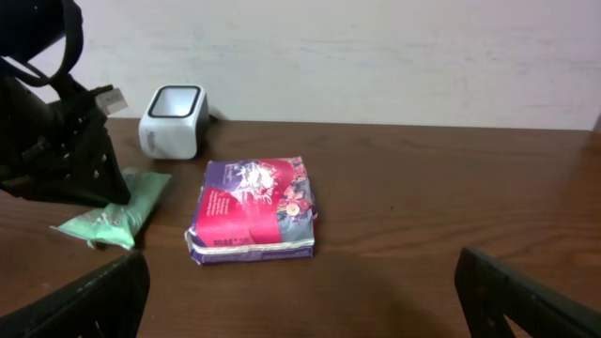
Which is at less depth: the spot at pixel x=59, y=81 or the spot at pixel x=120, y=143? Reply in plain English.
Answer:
The spot at pixel x=59, y=81 is closest.
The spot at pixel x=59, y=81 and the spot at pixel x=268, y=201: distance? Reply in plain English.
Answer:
approx 22.0 cm
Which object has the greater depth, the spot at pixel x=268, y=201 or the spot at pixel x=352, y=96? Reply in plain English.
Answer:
My answer is the spot at pixel x=352, y=96.
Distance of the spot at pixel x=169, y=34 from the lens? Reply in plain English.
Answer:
About 52.8 cm.
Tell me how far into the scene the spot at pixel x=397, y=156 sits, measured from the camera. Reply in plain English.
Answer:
About 49.9 cm.
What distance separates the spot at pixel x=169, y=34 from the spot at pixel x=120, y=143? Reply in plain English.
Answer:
20.7 cm
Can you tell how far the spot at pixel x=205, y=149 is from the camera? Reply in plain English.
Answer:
Around 51.0 cm.
